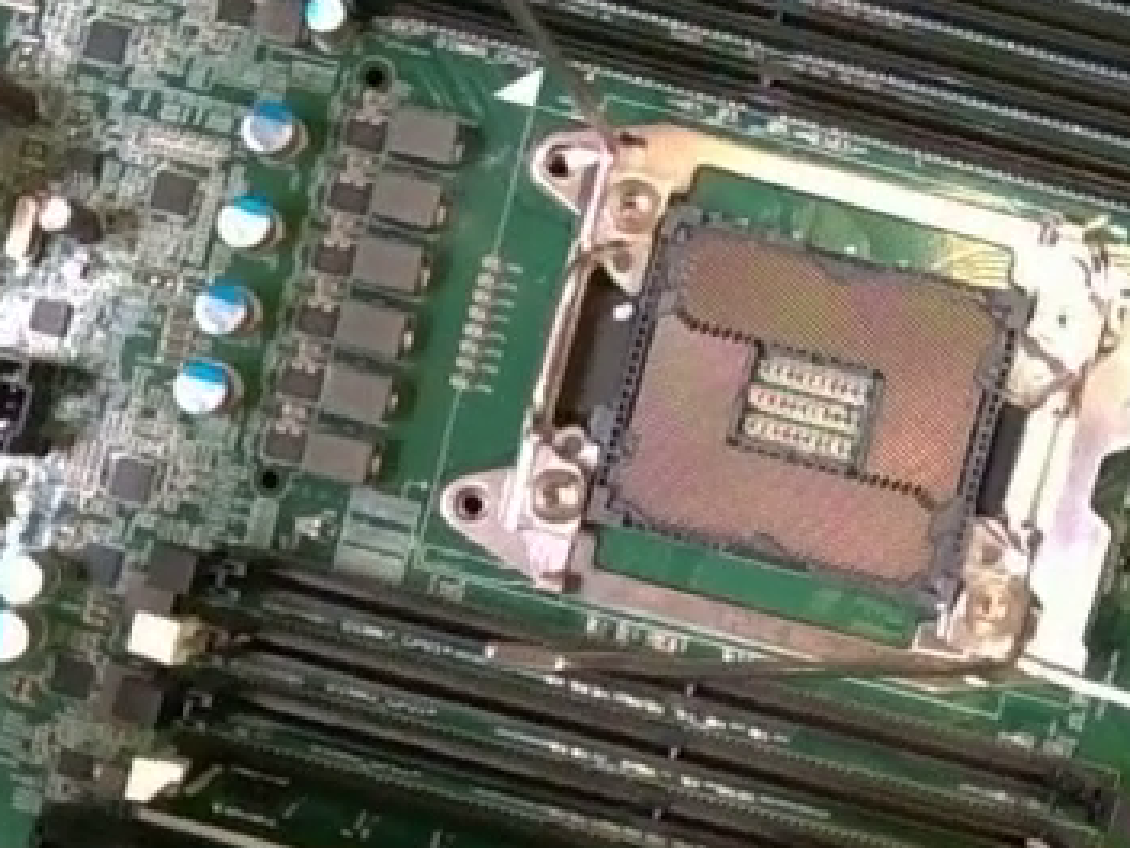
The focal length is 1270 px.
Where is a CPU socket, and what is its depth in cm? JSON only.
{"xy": [752, 393], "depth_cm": 20.0}
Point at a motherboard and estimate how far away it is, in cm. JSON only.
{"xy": [1003, 329], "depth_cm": 19.8}
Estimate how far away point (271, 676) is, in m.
0.20
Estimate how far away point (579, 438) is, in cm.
19.8
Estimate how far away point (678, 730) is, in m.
0.20
